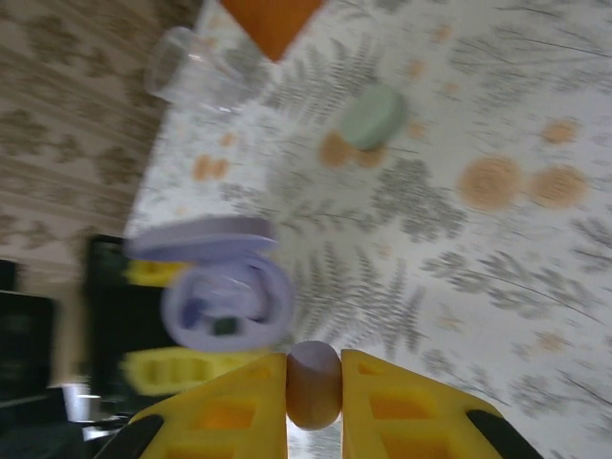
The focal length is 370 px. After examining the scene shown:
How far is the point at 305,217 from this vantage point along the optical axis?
36.7 cm

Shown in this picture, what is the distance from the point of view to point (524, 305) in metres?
0.237

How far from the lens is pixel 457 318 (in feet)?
0.853

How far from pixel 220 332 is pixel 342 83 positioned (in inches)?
11.70

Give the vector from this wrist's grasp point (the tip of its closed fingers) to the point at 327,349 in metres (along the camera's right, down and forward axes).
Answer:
(0.003, -0.006, -0.001)

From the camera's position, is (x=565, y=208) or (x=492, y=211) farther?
(x=492, y=211)

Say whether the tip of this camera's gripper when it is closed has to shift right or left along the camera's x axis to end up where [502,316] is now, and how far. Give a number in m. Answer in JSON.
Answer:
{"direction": "right", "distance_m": 0.126}

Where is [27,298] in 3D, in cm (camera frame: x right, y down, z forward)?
(-11.6, 2.9, 15.3)

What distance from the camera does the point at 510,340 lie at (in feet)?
0.779

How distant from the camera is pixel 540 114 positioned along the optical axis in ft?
0.836

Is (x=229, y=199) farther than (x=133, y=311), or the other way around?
(x=229, y=199)

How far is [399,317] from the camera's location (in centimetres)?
28.6

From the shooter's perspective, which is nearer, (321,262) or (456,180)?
(456,180)

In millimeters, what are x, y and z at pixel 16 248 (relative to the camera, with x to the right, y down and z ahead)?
(-441, 29, 557)

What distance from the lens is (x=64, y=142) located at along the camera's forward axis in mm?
570

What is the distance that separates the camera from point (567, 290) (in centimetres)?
22.5

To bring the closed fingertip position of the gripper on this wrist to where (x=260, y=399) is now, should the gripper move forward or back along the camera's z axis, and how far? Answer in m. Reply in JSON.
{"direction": "back", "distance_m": 0.025}

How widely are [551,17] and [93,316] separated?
35.2 cm

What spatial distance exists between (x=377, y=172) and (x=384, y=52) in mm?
120

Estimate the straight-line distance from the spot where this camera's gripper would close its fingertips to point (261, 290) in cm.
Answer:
6.4

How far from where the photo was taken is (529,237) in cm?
24.3

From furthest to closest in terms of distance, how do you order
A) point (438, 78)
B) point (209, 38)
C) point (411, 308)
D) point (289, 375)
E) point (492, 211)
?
1. point (209, 38)
2. point (438, 78)
3. point (411, 308)
4. point (492, 211)
5. point (289, 375)

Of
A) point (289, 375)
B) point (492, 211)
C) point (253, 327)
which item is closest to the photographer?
point (289, 375)

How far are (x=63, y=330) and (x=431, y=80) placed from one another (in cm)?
31.3

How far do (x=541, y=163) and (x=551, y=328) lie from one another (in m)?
0.108

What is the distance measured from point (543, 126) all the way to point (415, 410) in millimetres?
251

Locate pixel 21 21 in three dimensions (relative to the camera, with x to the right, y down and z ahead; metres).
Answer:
(-0.390, -0.282, 0.503)
